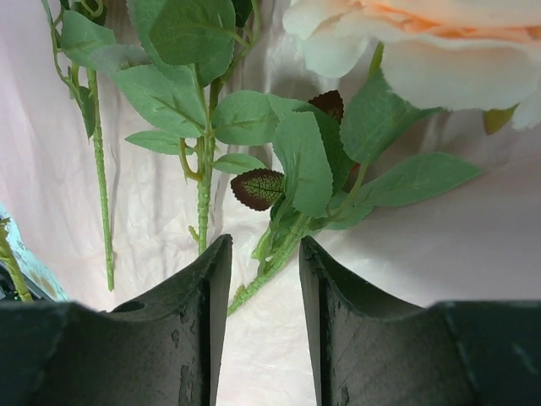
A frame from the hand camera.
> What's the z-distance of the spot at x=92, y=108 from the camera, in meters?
The spot at x=92, y=108 sits about 0.203 meters away.
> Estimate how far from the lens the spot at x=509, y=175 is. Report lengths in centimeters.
It's about 11.7 centimeters away.
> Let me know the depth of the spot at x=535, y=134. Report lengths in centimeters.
It's about 10.8 centimeters away.
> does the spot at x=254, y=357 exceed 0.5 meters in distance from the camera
no
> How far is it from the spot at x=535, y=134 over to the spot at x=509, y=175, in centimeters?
Roughly 1.6 centimeters.
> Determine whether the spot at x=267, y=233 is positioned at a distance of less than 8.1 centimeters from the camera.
no
